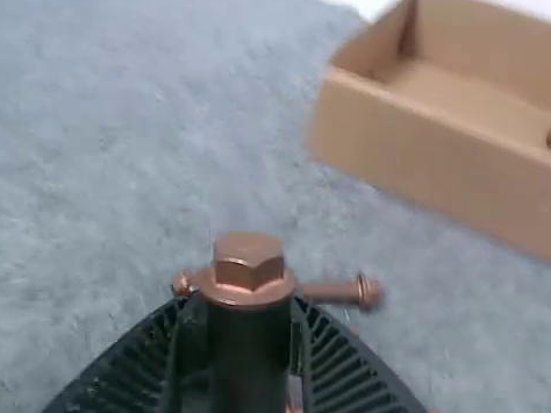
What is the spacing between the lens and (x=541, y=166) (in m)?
0.274

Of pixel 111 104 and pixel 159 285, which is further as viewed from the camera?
pixel 111 104

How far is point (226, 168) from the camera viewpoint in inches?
13.40

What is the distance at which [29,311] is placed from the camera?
0.254m

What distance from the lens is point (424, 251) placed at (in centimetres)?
31.0

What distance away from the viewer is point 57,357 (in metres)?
0.240

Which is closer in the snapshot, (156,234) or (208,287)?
(208,287)

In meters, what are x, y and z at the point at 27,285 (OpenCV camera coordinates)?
(-0.124, 0.040, 0.263)

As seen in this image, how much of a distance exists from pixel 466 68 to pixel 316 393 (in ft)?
1.350

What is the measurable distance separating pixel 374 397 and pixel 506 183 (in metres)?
0.231

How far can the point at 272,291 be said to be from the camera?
0.362 ft

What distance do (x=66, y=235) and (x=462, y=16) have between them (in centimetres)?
34.0

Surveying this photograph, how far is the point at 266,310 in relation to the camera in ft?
0.356

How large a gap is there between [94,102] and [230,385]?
298 mm

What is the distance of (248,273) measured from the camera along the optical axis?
0.106 m

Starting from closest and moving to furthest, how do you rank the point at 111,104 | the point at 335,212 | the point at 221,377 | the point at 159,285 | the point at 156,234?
the point at 221,377, the point at 159,285, the point at 156,234, the point at 335,212, the point at 111,104

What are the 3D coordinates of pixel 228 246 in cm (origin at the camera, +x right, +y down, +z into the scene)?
(-1.0, 0.8, 11.1)
